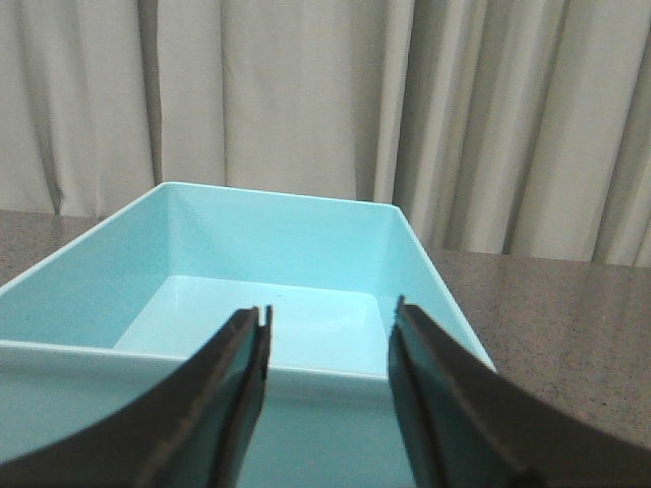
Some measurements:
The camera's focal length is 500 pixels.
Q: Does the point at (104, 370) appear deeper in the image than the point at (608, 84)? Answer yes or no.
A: No
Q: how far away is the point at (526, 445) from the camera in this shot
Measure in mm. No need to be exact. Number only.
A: 63
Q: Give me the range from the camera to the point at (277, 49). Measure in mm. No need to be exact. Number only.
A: 648
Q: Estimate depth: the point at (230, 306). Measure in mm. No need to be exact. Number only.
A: 473
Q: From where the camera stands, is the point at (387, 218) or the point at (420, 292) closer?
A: point at (420, 292)
